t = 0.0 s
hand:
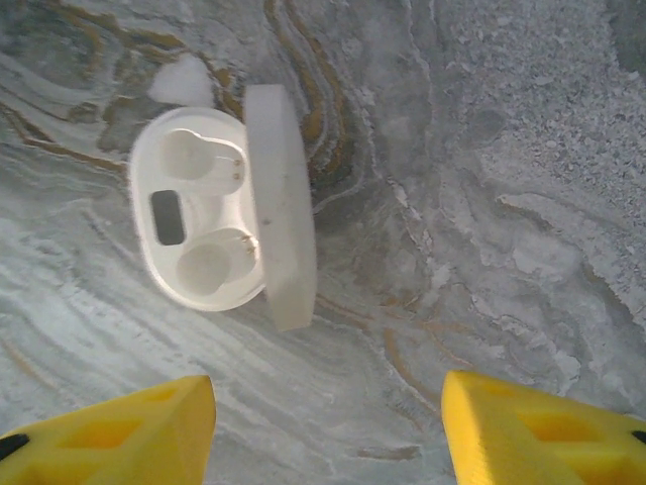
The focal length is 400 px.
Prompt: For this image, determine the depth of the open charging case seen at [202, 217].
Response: 114 millimetres from the camera.

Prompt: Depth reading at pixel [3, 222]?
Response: Its depth is about 130 millimetres.

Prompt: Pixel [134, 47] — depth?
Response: It's about 122 millimetres away.

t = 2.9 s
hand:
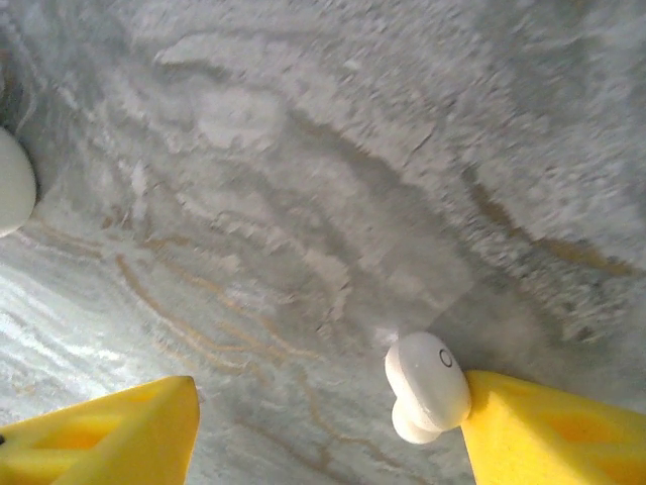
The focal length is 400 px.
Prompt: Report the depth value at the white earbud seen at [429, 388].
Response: 82 millimetres from the camera.

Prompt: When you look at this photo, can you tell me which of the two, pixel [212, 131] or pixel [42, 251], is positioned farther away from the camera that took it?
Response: That's pixel [42, 251].

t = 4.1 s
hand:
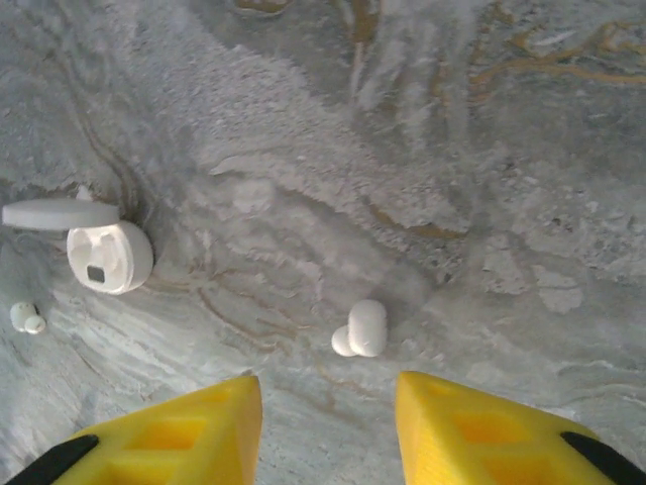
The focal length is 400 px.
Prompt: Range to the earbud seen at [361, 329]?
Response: Its depth is about 147 millimetres.

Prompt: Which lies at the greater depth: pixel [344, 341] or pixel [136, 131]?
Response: Pixel [136, 131] is the farther one.

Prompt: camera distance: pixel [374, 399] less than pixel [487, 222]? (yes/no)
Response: no

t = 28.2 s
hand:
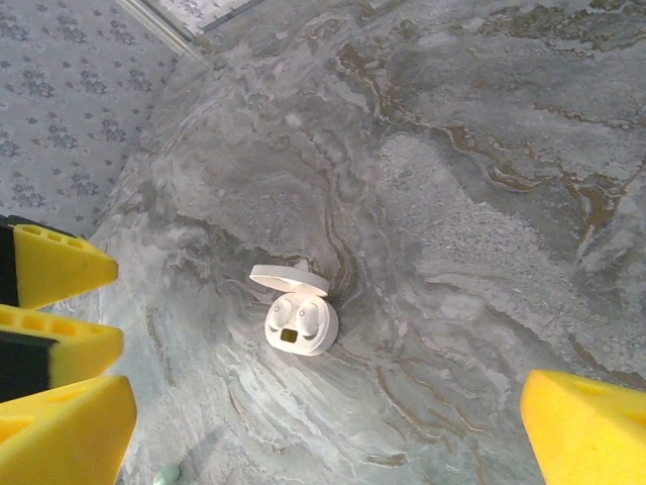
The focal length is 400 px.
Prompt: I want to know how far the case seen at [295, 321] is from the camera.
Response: About 270 millimetres from the camera.

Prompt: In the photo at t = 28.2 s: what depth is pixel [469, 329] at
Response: It's 213 millimetres away.

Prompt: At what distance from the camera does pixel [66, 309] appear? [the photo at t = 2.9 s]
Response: 138 millimetres or so.

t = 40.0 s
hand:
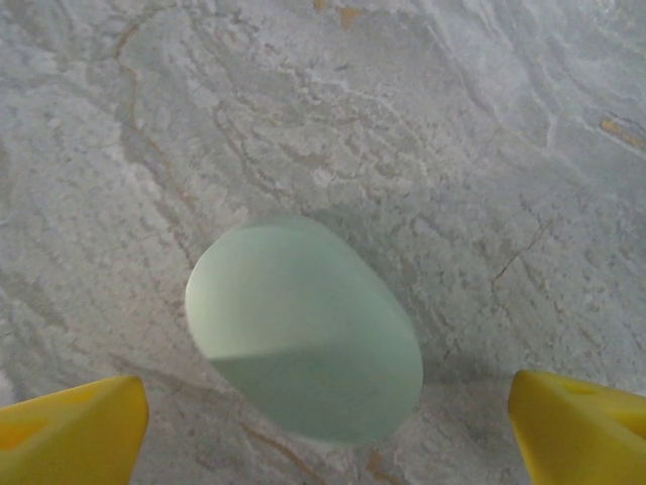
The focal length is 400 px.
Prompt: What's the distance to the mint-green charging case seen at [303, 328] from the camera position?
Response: Close to 86 millimetres.

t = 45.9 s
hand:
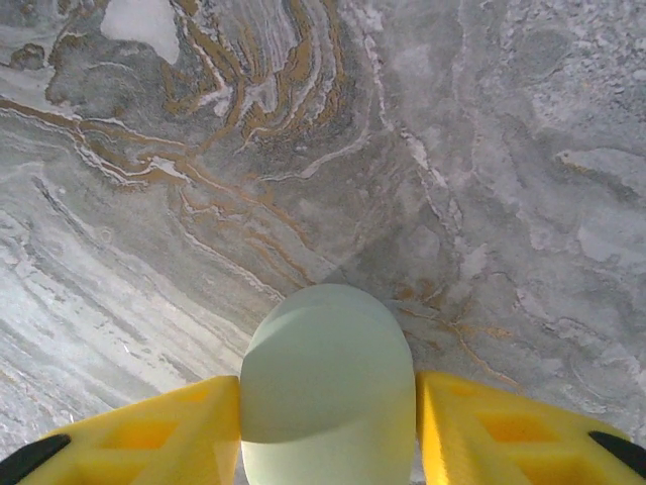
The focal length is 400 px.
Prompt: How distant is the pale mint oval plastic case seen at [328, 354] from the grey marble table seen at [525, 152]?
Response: About 68 millimetres apart.

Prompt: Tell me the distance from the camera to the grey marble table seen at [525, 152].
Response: Estimated at 96 millimetres.

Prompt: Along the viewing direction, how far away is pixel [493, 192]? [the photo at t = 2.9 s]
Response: Around 81 millimetres.

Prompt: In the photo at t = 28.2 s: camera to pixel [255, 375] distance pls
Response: Maybe 298 millimetres.

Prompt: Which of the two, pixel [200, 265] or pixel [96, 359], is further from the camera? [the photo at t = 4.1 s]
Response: Pixel [96, 359] is further away.

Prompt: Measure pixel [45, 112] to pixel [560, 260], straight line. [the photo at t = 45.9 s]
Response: ~142 millimetres

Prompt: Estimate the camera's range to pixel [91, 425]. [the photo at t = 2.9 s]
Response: 71 millimetres or so.

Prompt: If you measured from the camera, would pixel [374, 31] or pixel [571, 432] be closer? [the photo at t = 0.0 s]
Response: I'd say pixel [571, 432].

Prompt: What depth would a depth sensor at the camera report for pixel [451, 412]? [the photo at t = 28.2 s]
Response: Around 202 millimetres.

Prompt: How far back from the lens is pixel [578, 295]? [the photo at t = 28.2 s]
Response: 188 millimetres or so.

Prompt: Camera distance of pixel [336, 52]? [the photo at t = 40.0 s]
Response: Close to 95 millimetres.

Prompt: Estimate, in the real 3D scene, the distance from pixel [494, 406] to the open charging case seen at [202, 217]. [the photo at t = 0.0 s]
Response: 87 millimetres or so.

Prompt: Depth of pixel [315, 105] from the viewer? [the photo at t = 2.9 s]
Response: 89 millimetres.

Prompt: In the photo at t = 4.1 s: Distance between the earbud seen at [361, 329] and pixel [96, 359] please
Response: Approximately 208 millimetres.

